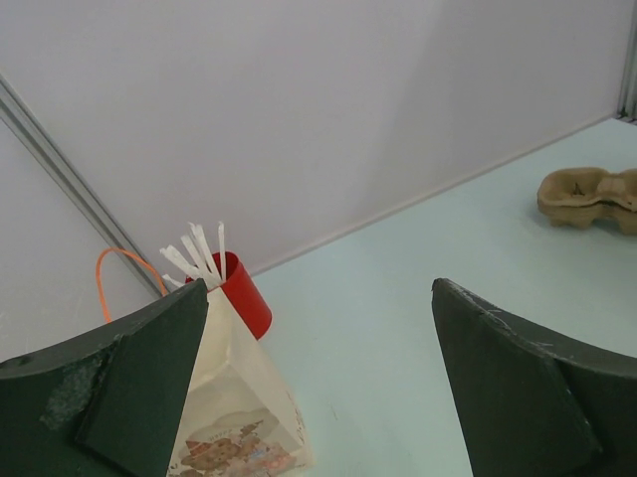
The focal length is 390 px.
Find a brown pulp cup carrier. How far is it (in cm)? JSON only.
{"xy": [575, 196], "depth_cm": 69.3}
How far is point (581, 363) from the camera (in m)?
0.068
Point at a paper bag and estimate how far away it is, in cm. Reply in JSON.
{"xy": [242, 427], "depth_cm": 42.6}
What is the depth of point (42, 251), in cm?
55.9
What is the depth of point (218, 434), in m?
0.419
